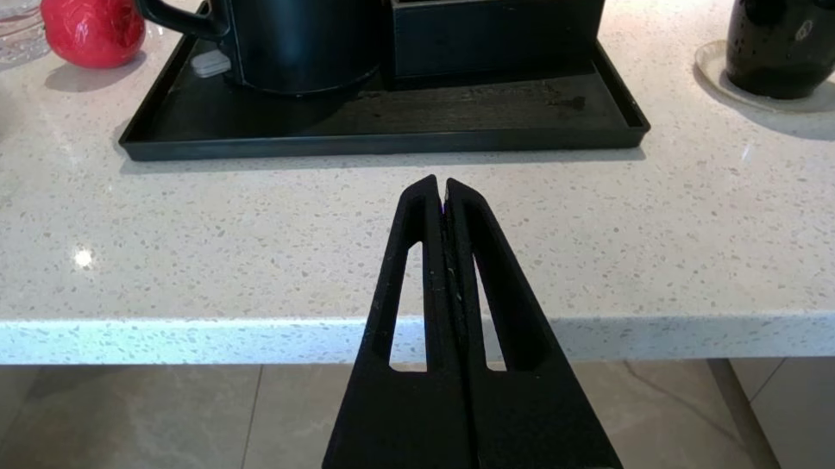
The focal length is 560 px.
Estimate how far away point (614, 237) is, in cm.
32.5
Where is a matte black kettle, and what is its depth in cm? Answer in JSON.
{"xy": [291, 22], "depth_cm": 39.9}
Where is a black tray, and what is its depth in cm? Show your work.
Position in the image: (203, 119)
Edge pixels: (144, 99), (625, 86)
Span in pixels = √((625 − 144)² + (99 − 86)²) = 481 px
Actual span ≈ 36.1 cm
Depth = focal length × actual span / span in pixels = 560 × 36.1 / 481 = 42.0 cm
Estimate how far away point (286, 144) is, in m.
0.379
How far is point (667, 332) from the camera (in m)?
0.290
